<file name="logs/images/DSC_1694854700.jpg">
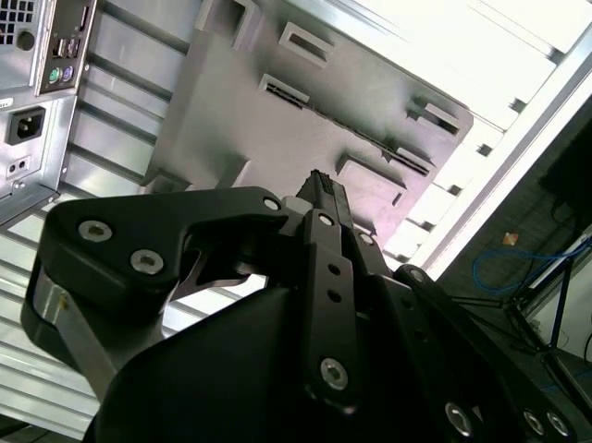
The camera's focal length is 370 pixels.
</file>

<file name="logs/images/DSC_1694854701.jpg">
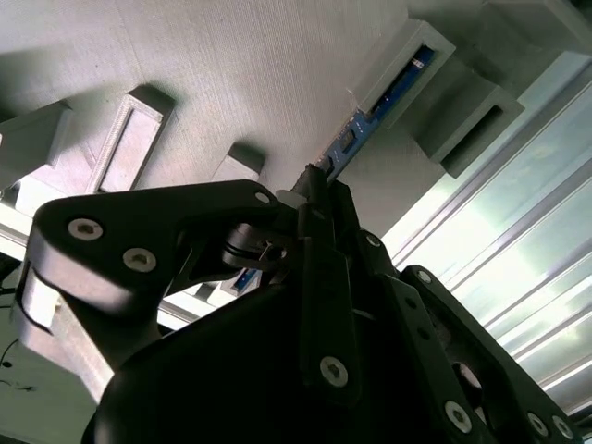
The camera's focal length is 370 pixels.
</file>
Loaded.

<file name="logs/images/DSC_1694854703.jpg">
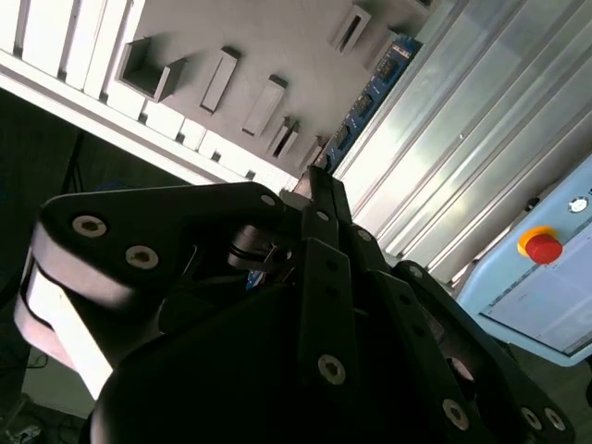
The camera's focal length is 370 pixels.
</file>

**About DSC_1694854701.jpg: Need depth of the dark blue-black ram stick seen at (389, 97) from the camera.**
13.4 centimetres

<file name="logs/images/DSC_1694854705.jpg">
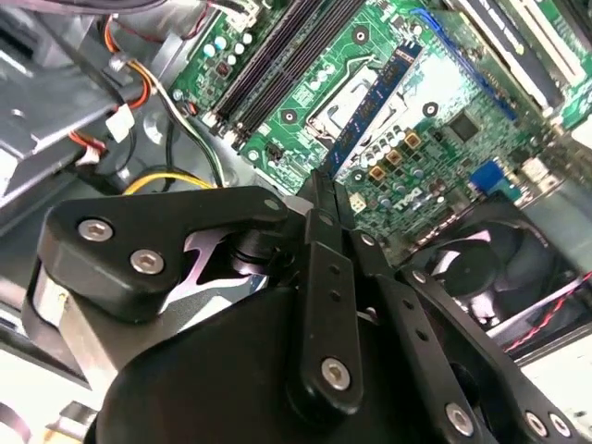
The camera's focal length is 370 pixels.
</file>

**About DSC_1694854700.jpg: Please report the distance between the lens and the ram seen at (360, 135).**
28.3 centimetres

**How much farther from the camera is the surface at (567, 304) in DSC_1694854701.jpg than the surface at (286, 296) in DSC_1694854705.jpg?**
13.0 centimetres

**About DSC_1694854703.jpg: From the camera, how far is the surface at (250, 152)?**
36.6 centimetres

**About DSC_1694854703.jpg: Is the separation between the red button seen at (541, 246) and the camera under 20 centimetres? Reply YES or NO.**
NO

